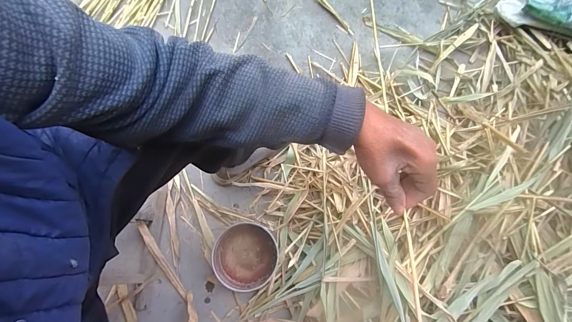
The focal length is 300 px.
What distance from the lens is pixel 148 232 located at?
0.787m

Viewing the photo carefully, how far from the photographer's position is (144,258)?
0.777 metres

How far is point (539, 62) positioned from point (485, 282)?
624 mm

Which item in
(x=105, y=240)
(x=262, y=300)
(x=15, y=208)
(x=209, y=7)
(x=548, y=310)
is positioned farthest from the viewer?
(x=209, y=7)

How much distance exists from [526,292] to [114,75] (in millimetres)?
795

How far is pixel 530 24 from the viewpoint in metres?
0.870

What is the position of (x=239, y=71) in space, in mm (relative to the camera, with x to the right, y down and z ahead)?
(-48, -94, 310)

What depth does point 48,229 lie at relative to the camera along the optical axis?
23.0cm

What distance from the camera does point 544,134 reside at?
0.668 m

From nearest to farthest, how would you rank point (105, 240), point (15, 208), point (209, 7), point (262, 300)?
point (15, 208), point (105, 240), point (262, 300), point (209, 7)

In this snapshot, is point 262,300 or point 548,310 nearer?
point 548,310

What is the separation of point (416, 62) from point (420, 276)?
2.110 feet

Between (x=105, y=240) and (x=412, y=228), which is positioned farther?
(x=412, y=228)

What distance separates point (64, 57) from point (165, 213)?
68.1 cm

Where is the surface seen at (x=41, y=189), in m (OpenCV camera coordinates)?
(-0.178, 0.021, 0.215)

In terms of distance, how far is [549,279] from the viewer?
56.7 cm

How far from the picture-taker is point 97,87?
240 millimetres

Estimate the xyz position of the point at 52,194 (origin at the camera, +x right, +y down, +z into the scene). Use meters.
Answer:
(-0.180, 0.026, 0.227)

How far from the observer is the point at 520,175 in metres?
0.646

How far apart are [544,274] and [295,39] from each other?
87.6 cm

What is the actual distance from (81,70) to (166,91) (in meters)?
0.072

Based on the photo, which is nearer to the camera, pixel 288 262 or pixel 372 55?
pixel 288 262

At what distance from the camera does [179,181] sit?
0.845 meters
